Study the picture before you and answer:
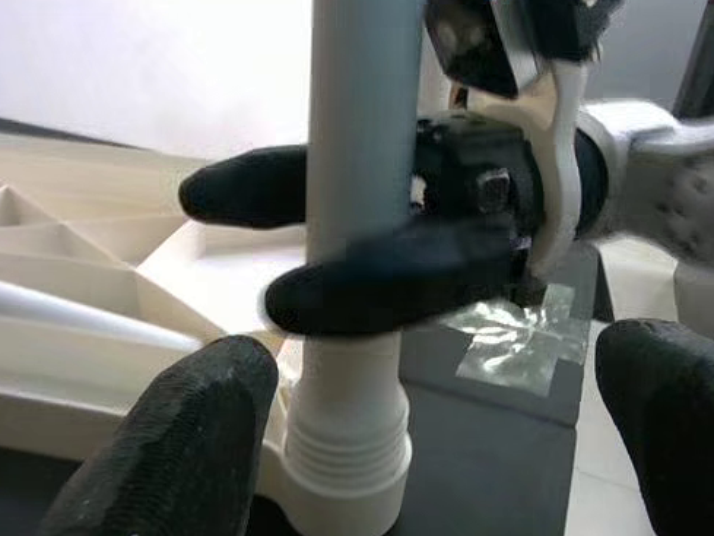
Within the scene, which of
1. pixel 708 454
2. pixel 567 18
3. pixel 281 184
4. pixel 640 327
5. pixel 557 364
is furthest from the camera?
pixel 557 364

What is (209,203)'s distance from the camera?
0.236 metres

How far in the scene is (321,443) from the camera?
24.4 cm

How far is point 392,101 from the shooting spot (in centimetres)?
18.9

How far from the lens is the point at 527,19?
0.178 m

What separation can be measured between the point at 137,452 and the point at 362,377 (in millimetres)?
171

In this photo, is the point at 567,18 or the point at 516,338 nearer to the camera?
the point at 567,18

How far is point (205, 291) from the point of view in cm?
41.8

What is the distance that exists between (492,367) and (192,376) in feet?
1.107

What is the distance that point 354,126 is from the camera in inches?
7.56

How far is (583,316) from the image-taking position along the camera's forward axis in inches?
18.01

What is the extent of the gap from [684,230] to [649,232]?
0.056ft

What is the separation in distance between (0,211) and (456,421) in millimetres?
381

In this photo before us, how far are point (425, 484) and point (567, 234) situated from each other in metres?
0.153

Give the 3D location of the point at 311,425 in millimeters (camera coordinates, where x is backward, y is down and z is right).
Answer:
(-246, 65, -18)

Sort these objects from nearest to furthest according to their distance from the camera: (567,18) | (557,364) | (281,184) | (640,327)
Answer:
(640,327) < (567,18) < (281,184) < (557,364)

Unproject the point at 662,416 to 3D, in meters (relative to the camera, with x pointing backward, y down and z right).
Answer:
(-0.078, 0.020, 0.041)

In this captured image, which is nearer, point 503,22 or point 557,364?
point 503,22

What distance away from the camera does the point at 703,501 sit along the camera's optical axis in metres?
0.069

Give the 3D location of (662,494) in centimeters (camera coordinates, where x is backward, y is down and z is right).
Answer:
(-7.7, 3.1, 4.1)

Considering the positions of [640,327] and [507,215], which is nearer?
[640,327]

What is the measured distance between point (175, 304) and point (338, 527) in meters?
0.171

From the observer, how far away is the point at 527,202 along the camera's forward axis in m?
0.214
